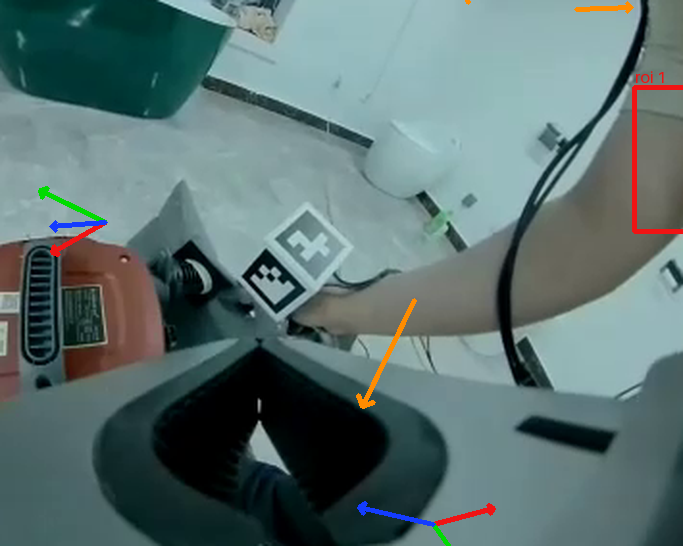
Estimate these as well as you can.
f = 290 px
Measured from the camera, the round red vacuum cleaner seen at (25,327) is 142 millimetres away.
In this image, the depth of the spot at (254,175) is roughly 1227 millimetres.
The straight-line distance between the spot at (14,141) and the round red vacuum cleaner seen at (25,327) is 966 millimetres.
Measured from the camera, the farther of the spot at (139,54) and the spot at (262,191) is the spot at (262,191).
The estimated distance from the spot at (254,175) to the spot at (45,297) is 1177 millimetres.
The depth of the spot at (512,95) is 1842 millimetres.
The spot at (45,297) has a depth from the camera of 159 millimetres.
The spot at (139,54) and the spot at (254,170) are 716 millimetres apart.
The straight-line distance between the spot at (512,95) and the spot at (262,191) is 1961 millimetres.
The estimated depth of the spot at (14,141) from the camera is 483 millimetres.
